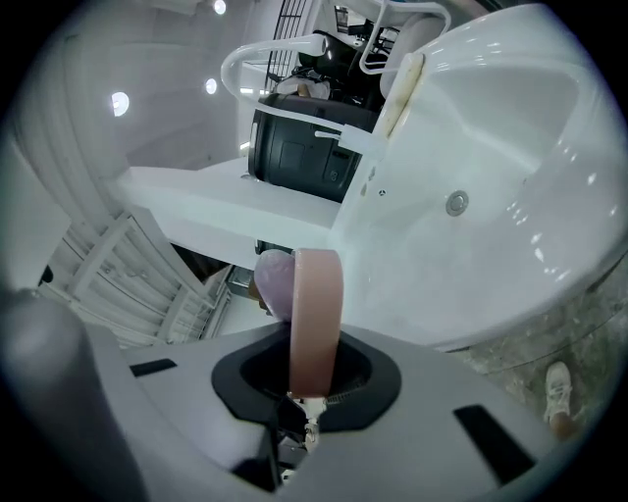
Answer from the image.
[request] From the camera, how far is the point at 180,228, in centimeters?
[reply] 151.5 cm
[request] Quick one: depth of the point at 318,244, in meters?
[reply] 0.746 m
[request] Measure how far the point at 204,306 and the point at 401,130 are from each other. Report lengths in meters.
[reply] 4.185 m
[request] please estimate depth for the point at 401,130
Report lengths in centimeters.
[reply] 24.2 cm
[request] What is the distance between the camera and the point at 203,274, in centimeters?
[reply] 254.9 cm
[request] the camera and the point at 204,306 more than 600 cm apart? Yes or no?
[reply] no
